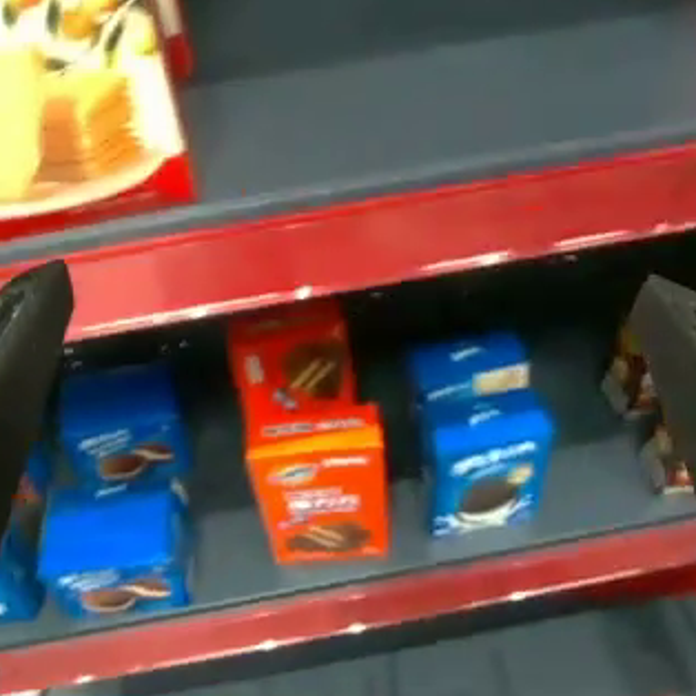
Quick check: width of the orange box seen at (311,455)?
Around 11.7 centimeters.

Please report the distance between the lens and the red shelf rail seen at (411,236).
Around 35.7 centimeters.

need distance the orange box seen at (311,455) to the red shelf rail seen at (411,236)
Around 31.6 centimeters.

